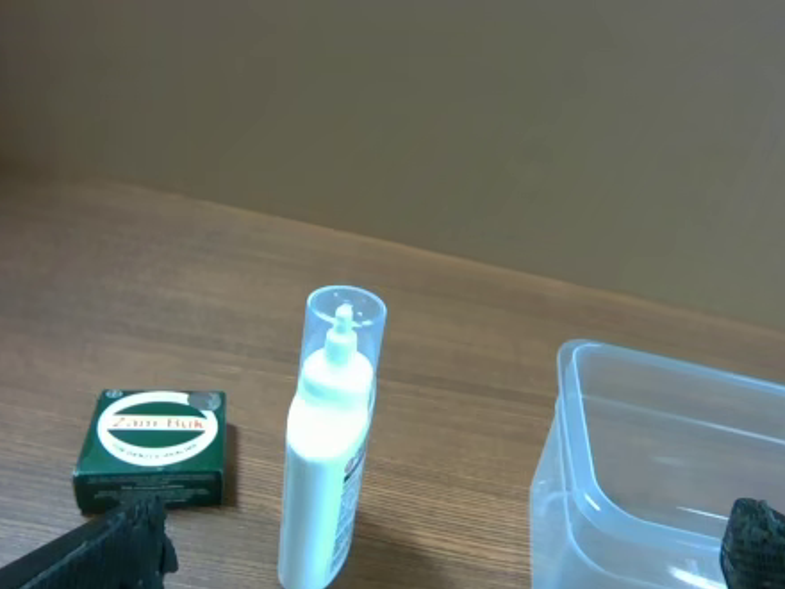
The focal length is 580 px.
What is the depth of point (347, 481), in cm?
22.4
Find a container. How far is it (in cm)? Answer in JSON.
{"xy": [680, 438], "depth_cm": 32.9}
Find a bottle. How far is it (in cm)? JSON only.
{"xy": [330, 409], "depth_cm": 21.3}
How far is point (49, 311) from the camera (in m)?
0.394
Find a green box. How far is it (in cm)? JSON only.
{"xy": [152, 454], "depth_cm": 27.6}
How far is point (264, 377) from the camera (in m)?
0.382
